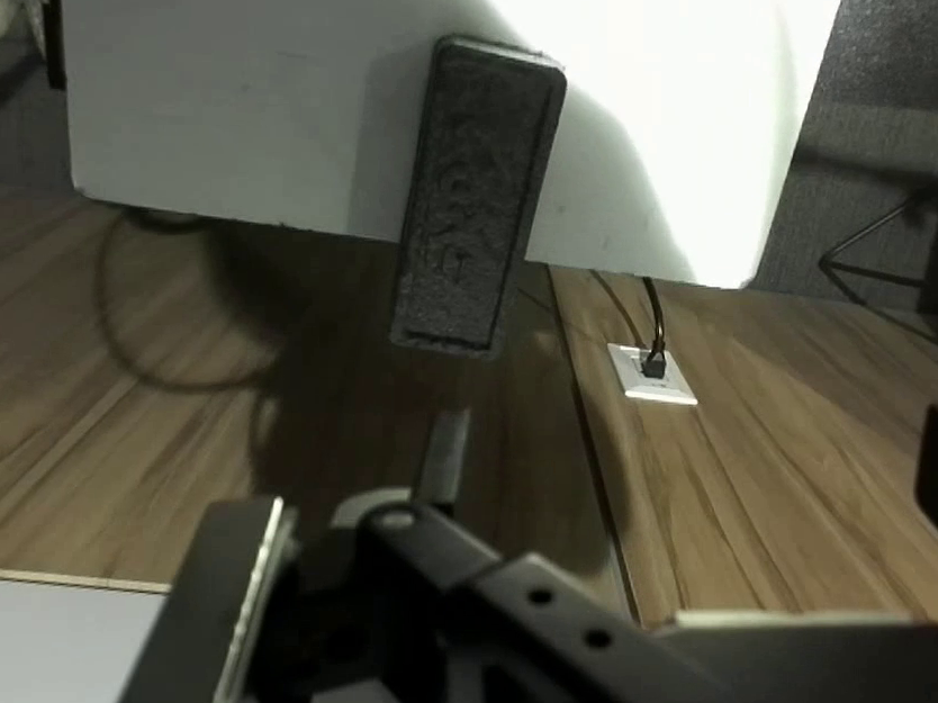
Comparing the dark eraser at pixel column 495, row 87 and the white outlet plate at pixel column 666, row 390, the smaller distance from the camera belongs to the dark eraser.
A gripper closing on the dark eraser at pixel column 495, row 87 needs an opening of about 5.0 centimetres.
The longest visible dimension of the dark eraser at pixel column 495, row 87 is 13.2 centimetres.
